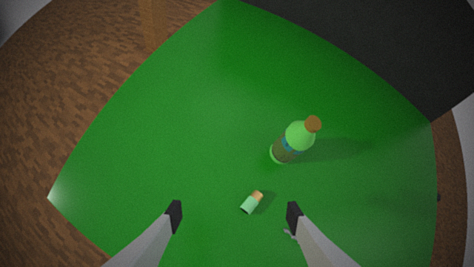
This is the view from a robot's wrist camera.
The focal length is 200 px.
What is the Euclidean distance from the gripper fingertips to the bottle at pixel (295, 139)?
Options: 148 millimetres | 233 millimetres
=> 233 millimetres
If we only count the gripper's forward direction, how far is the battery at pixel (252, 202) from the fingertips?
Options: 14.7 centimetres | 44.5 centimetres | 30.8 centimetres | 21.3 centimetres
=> 21.3 centimetres
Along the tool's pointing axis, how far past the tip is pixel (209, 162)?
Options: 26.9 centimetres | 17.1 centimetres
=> 26.9 centimetres
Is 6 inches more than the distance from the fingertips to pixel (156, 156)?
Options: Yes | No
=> No
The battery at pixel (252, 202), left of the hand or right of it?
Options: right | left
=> right
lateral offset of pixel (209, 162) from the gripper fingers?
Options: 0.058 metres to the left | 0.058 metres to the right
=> 0.058 metres to the left
